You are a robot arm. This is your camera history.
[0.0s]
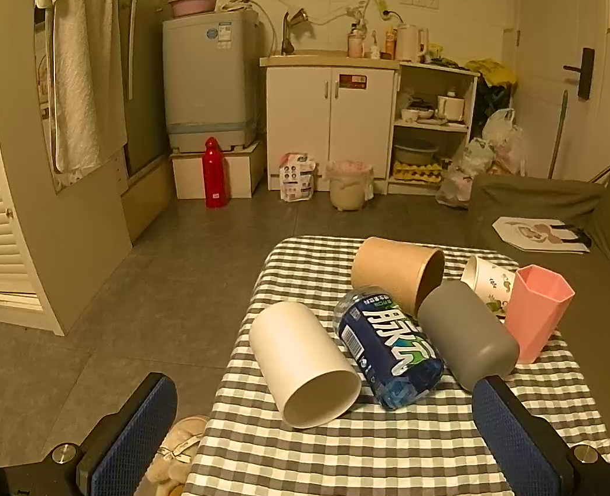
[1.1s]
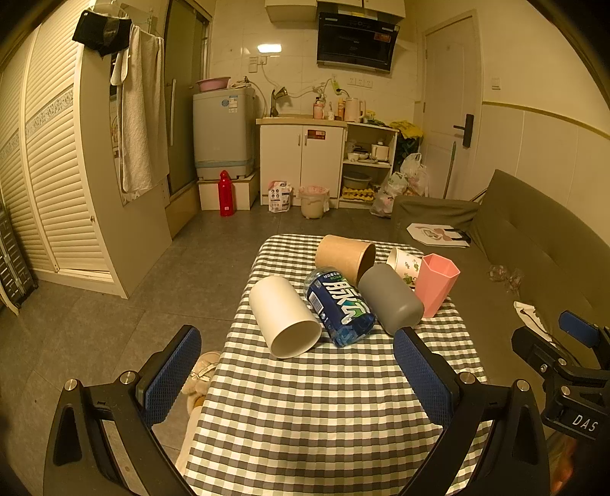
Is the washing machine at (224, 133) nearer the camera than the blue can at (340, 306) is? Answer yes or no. no
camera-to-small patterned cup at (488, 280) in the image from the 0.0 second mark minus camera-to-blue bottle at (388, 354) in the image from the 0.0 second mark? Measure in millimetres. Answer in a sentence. Seen from the camera, the small patterned cup at (488, 280) in the image from the 0.0 second mark lies further off than the blue bottle at (388, 354) in the image from the 0.0 second mark by about 101 mm.
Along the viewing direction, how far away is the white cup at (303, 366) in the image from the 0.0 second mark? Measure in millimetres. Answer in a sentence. In camera coordinates, the white cup at (303, 366) in the image from the 0.0 second mark has a depth of 261 mm.
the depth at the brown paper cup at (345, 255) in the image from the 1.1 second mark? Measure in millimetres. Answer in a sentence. The brown paper cup at (345, 255) in the image from the 1.1 second mark lies at roughly 383 mm from the camera.
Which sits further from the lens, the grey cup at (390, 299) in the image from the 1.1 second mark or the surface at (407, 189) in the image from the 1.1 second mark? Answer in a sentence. Of the surface at (407, 189) in the image from the 1.1 second mark and the grey cup at (390, 299) in the image from the 1.1 second mark, the more distant from the viewpoint is the surface at (407, 189) in the image from the 1.1 second mark.
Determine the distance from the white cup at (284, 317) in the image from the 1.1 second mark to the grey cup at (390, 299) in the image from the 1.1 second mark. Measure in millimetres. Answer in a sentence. Measured point to point, the white cup at (284, 317) in the image from the 1.1 second mark and the grey cup at (390, 299) in the image from the 1.1 second mark are 154 mm apart.
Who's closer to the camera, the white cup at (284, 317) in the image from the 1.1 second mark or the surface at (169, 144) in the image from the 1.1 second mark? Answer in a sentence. The white cup at (284, 317) in the image from the 1.1 second mark and the surface at (169, 144) in the image from the 1.1 second mark differ in depth, and the closer of them is the white cup at (284, 317) in the image from the 1.1 second mark.
